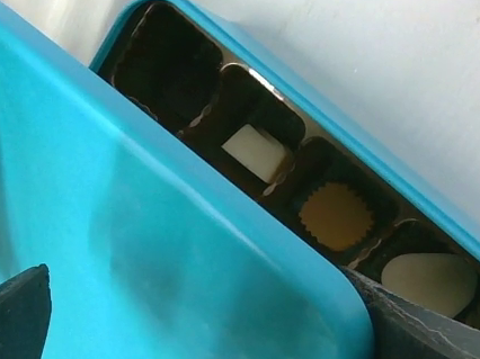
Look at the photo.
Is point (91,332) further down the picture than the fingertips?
Yes.
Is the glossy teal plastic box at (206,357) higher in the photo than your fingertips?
No.
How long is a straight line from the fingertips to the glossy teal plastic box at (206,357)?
About 1.0 inches from the glossy teal plastic box at (206,357).
